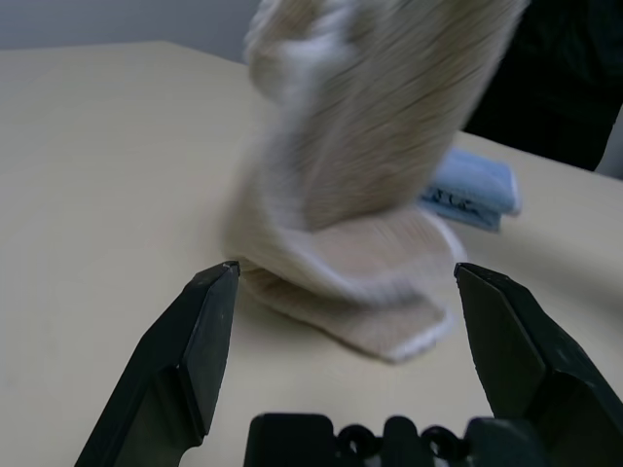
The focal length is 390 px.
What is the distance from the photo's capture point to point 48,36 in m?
0.843

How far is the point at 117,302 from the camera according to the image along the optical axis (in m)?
0.286

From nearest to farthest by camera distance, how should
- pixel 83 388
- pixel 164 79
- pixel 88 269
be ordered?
pixel 83 388 < pixel 88 269 < pixel 164 79

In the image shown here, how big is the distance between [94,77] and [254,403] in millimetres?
751

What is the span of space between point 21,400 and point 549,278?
0.441 metres

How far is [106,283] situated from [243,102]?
1.683 ft

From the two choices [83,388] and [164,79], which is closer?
[83,388]

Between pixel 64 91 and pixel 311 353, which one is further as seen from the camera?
pixel 64 91

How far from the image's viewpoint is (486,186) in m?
0.445

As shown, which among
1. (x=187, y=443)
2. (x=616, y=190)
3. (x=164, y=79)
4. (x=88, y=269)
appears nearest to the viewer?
(x=187, y=443)

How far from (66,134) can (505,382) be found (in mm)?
591

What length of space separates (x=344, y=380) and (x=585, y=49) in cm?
104.1

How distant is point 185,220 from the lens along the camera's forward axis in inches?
15.08

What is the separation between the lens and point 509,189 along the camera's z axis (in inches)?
17.20

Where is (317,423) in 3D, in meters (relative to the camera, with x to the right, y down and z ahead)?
(0.001, 0.031, 0.062)

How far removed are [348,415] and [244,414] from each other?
6.2 centimetres

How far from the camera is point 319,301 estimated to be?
29.2 centimetres

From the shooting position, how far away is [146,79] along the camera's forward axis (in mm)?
765

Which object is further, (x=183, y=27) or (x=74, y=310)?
(x=183, y=27)

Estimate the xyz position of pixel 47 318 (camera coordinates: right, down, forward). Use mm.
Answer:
(-186, 58, 266)

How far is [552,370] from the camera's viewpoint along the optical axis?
0.071 m

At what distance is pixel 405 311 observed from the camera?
1.006 ft

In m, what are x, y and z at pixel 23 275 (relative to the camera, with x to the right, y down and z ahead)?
(-0.225, 0.031, 0.296)
